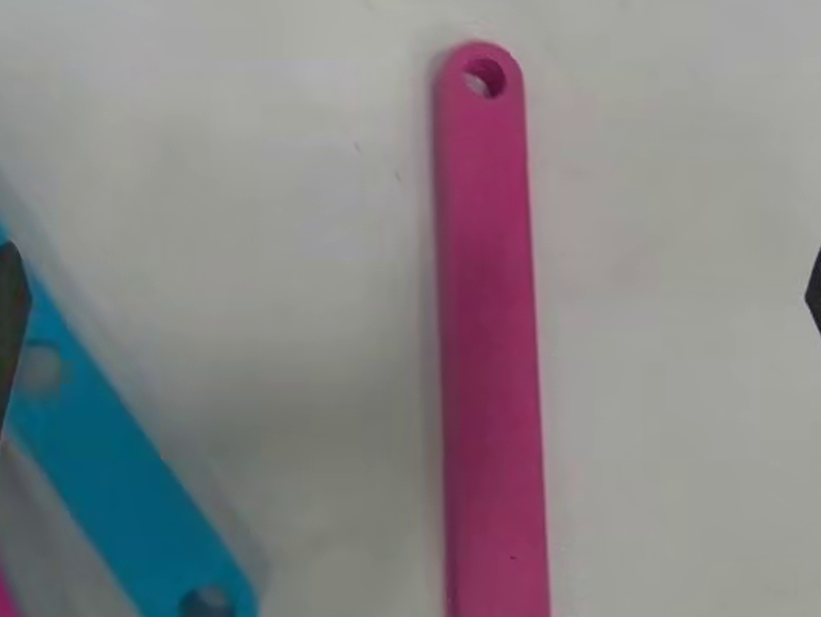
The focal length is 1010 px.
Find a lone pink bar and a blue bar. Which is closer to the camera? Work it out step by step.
Lone pink bar: at (490, 369), depth ~ 19.4 cm
Blue bar: at (49, 383), depth ~ 17.4 cm
Comparison: 17.4 < 19.4
Closer to the camera: blue bar
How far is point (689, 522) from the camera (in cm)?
20.7
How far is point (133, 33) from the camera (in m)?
0.198
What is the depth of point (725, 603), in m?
0.205
